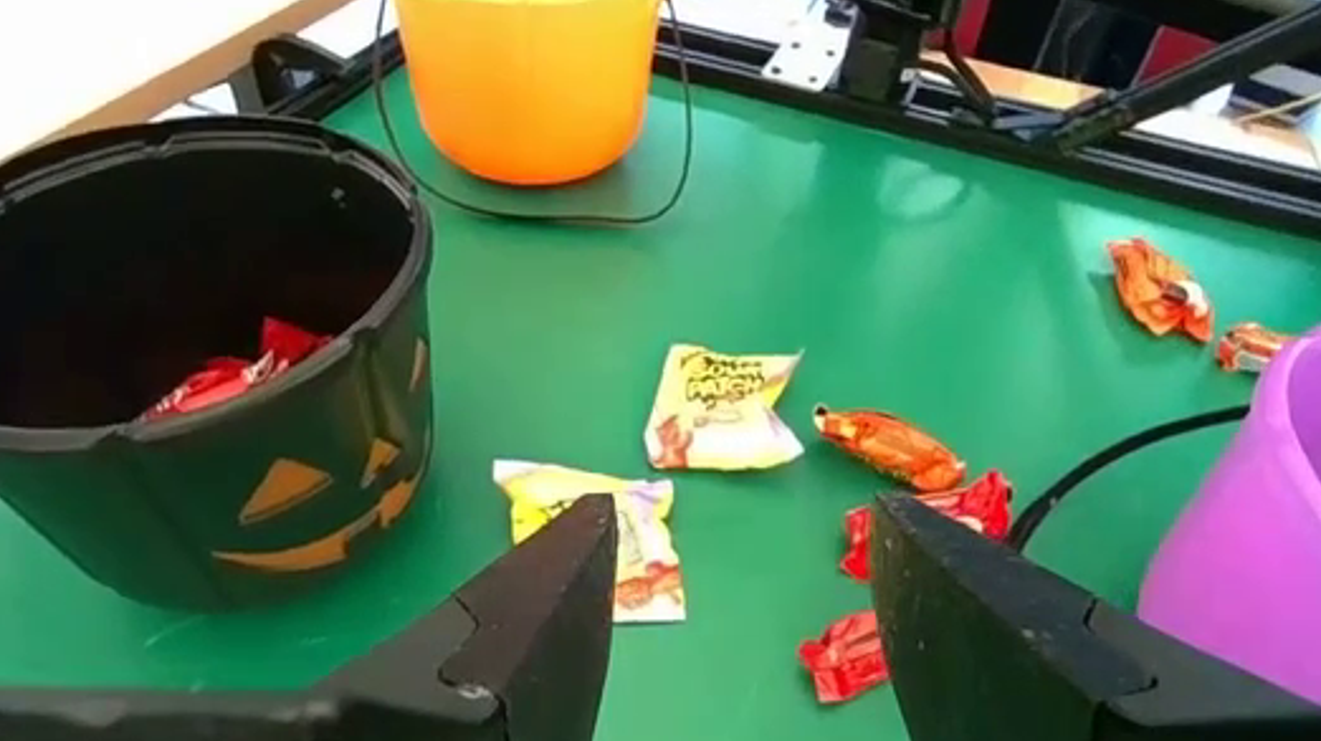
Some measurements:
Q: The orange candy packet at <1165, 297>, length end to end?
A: About 83mm.
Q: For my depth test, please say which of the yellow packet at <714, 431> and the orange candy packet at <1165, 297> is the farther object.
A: The orange candy packet is the farther one.
